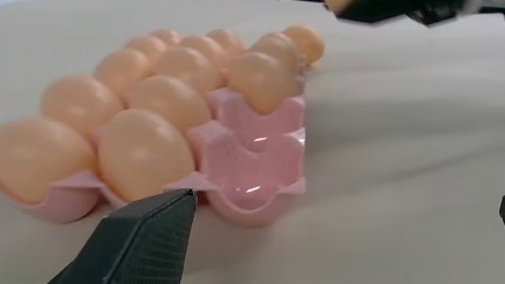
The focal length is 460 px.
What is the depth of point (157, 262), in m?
0.08
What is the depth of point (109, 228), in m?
0.07
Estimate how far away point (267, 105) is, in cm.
23.1
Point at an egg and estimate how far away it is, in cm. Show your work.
Location: (34, 152)
Endpoints: (17, 121), (52, 182)
Span in pixels = sqrt((52 - 17)^2 + (182 - 121)^2) = 70 px
True span ≈ 2.7 cm
Distance from the camera = focal length * true span / span in pixels = 460 * 2.7 / 70 = 17.7 cm
